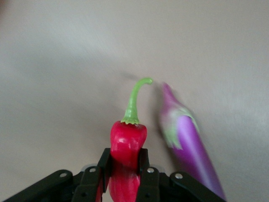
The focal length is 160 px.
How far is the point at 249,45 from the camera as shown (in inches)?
7.35

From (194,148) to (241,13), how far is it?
0.538 feet

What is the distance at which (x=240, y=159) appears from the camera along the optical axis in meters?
0.199

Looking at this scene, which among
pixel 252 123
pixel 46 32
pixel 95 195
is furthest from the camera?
pixel 46 32

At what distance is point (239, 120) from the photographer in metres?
0.195

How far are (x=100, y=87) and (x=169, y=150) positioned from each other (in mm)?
122

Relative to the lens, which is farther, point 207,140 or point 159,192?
point 207,140

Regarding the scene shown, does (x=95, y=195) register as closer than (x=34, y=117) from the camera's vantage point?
Yes

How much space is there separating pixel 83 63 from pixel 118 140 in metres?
0.125

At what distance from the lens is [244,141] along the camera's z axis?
19.6 cm

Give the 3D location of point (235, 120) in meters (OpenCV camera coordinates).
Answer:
(0.120, 0.022, 0.196)

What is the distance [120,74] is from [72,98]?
0.074 m

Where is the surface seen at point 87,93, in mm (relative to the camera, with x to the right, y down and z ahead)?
(-65, -12, 218)

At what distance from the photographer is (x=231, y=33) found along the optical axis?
18.8cm

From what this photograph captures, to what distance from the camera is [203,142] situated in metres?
0.203

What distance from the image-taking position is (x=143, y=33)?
0.202 meters

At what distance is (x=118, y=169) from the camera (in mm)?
141
